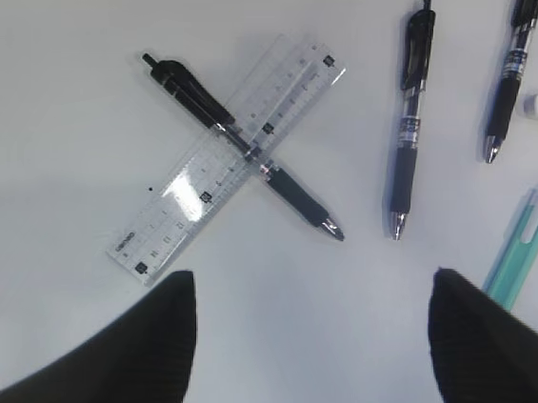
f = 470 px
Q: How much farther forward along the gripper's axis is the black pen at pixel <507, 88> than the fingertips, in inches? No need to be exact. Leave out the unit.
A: 8
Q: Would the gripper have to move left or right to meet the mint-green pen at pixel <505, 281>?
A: right
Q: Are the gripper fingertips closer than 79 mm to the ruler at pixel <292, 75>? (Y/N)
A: N
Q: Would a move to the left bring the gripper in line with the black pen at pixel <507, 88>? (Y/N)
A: N
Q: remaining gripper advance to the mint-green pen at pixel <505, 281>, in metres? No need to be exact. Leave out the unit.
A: 0.14
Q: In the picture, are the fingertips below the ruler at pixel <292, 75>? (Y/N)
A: Y
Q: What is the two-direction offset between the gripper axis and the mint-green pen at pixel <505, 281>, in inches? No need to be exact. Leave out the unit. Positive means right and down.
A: [5, 3]
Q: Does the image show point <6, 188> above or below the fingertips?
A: above
